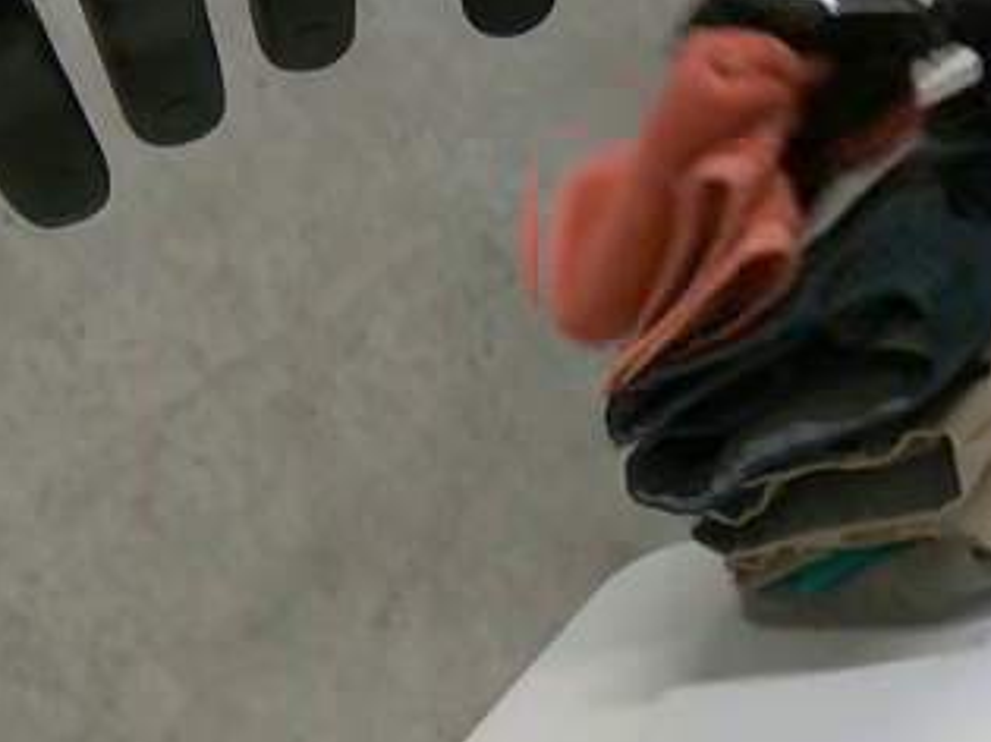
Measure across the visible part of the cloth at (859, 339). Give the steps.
Actual size ~ 19.9 cm
Edge pixels: (678, 510), (983, 223)
Apparent size = sqrt((983 - 678)**2 + (510 - 223)**2) = 419 px
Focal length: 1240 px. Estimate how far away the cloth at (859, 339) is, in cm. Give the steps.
Distance from the camera = focal length * actual size / apparent size = 1240 * 19.9 / 419 = 58.9 cm
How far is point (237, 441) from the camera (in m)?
0.794
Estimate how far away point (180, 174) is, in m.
0.812
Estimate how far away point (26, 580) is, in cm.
67.6
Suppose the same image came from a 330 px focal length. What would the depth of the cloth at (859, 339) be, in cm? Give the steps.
Distance from the camera = focal length * actual size / apparent size = 330 * 19.9 / 419 = 15.7 cm
